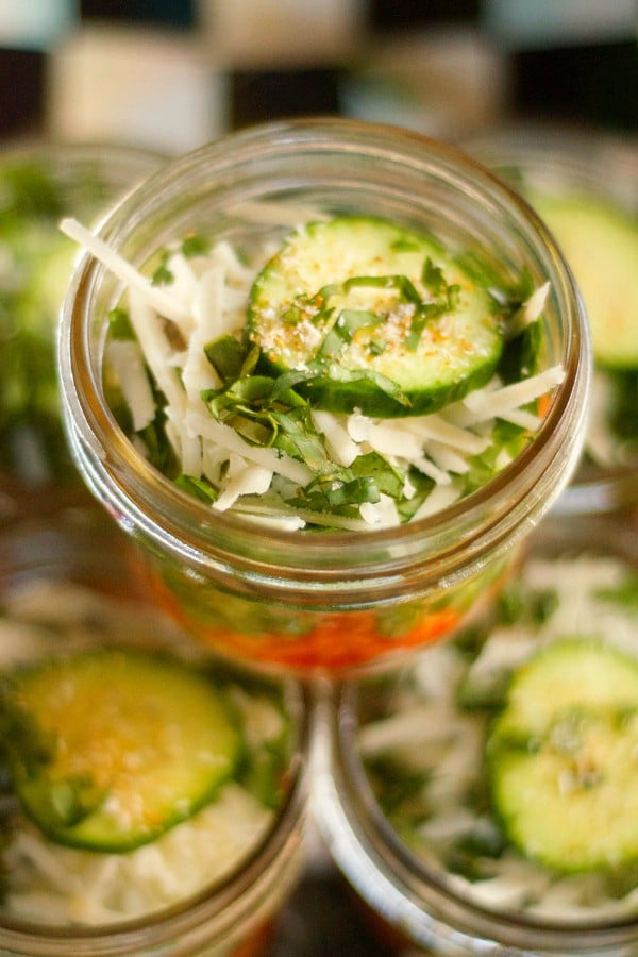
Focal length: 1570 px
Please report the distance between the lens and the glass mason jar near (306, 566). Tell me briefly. From the lens, the glass mason jar near (306, 566) is about 9.0 inches away.
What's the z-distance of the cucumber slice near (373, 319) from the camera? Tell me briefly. The cucumber slice near (373, 319) has a depth from the camera of 9.6 inches.
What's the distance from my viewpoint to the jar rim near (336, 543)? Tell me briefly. From the lens, the jar rim near (336, 543) is about 8.9 inches away.
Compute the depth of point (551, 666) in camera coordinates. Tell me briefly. Relative to the camera, point (551, 666) sits at a depth of 11.6 inches.
